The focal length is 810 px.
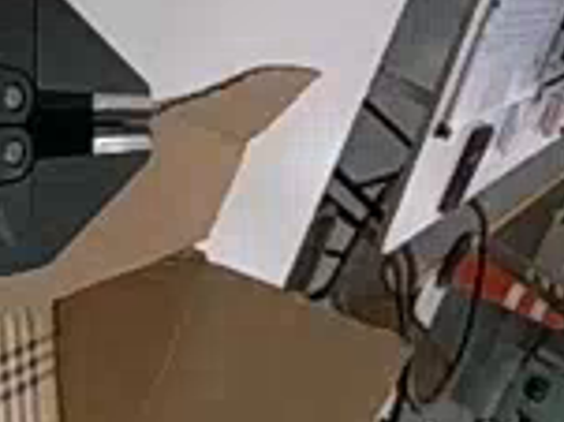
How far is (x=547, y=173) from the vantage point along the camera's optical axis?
23.060ft

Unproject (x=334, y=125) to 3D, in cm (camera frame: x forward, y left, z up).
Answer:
(55.5, -3.6, 5.8)

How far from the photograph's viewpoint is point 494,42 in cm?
106.3

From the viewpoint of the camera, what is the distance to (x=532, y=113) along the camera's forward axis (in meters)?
1.449

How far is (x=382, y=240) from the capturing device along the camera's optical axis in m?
1.179

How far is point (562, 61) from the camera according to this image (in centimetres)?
129.0

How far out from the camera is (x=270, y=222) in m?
0.564

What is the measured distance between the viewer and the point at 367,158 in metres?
2.951

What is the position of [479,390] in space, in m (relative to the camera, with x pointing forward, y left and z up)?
(9.976, -2.443, -2.227)

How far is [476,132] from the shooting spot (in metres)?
1.238

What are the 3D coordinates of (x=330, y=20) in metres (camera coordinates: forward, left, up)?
(0.473, -0.028, 0.112)

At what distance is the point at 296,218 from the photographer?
0.590m
